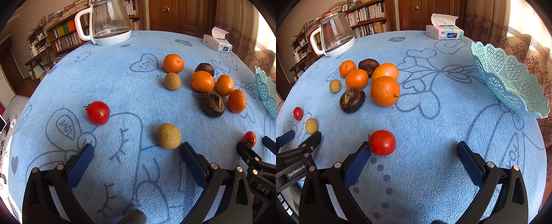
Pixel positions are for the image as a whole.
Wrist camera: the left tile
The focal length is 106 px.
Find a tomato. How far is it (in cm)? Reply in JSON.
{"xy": [98, 113], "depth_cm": 11.3}
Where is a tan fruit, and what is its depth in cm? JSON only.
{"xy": [169, 136], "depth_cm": 9.6}
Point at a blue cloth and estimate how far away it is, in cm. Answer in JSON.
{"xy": [112, 82], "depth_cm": 17.3}
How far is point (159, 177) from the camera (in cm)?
8.8
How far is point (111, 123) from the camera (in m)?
0.129
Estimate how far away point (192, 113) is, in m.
0.131
